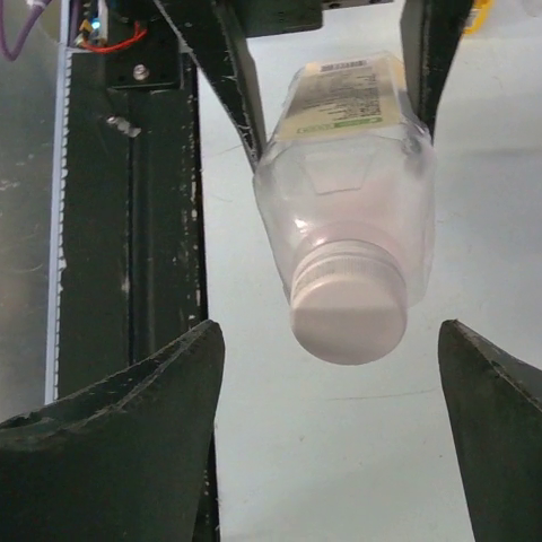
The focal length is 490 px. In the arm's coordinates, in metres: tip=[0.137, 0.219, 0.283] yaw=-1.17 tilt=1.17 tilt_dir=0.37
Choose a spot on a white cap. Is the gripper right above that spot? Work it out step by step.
White cap: pixel (349, 288)
Going straight down, the gripper lands at: (327, 336)
Error right in the image: about 0.007 m
Error up in the image: about 0.013 m
Image right, in the arm's axes = (cos(yaw), sin(yaw)) = (cos(-1.17), sin(-1.17)) = (0.390, -0.921)
Image up, in the arm's axes = (-sin(yaw), cos(yaw)) = (0.921, 0.390)
Move = error right * image right + error up * image up = 0.007 * (0.390, -0.921) + 0.013 * (0.921, 0.390) = (0.015, -0.001) m
New position = tip + move = (0.137, 0.219) + (0.015, -0.001) = (0.152, 0.218) m
Length of the move = sqrt(0.015^2 + (-0.001)^2) = 0.015 m
Lined up (within 0.02 m)? 0.015 < 0.02, so yes
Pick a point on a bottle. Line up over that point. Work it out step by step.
Bottle: pixel (346, 166)
Going straight down, the gripper lands at: (327, 336)
Error right in the image: about 0.007 m
Error up in the image: about 0.065 m
Image right, in the arm's axes = (cos(yaw), sin(yaw)) = (cos(-1.17), sin(-1.17)) = (0.390, -0.921)
Image up, in the arm's axes = (-sin(yaw), cos(yaw)) = (0.921, 0.390)
Move = error right * image right + error up * image up = 0.007 * (0.390, -0.921) + 0.065 * (0.921, 0.390) = (0.063, 0.019) m
New position = tip + move = (0.137, 0.219) + (0.063, 0.019) = (0.200, 0.238) m
Length of the move = sqrt(0.063^2 + 0.019^2) = 0.066 m
Lined up already (within 0.02 m)? 0.066 >= 0.02, so no
